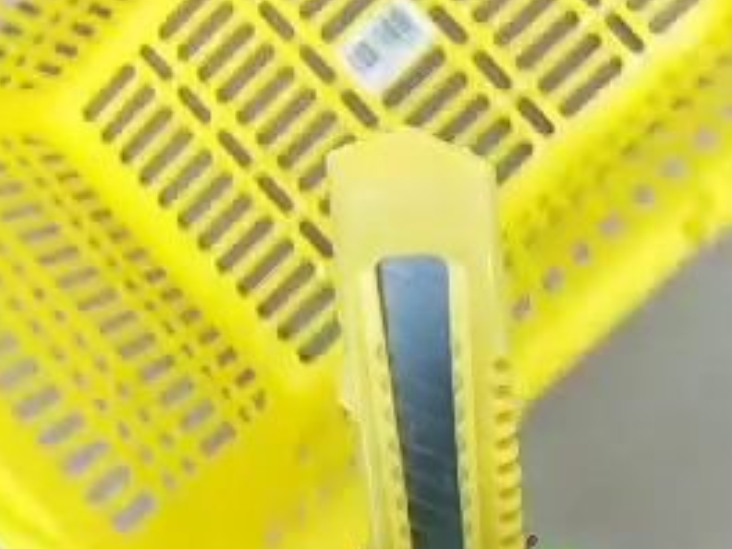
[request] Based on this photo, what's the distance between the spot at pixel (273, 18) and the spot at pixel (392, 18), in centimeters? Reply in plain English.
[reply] Around 5.6 centimetres, point to point.
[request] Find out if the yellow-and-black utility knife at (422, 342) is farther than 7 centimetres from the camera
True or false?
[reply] True
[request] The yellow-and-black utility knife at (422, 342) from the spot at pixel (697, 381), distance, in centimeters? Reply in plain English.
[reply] About 34.5 centimetres, straight-line.
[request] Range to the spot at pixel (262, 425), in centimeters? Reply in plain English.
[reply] 41.3 centimetres or so.
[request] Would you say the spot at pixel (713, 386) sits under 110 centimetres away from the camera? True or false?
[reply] True
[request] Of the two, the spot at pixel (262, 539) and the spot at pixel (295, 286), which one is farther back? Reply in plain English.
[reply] Probably the spot at pixel (295, 286).
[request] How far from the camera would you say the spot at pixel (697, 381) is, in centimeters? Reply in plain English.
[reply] About 43.3 centimetres from the camera.
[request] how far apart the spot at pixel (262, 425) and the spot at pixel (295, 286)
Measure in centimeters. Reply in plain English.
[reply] Roughly 7.2 centimetres.
